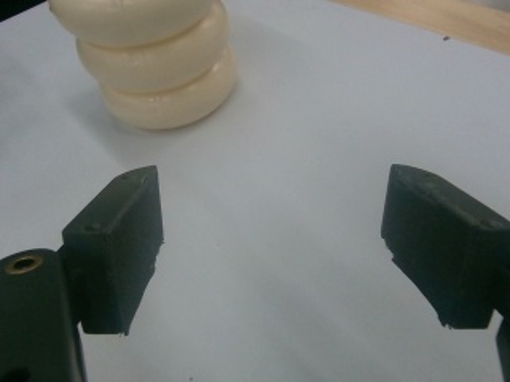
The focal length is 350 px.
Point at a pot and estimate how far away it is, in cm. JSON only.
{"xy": [153, 59], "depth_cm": 20.4}
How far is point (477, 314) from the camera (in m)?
0.076
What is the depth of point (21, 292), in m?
0.060
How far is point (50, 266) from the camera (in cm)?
6.7
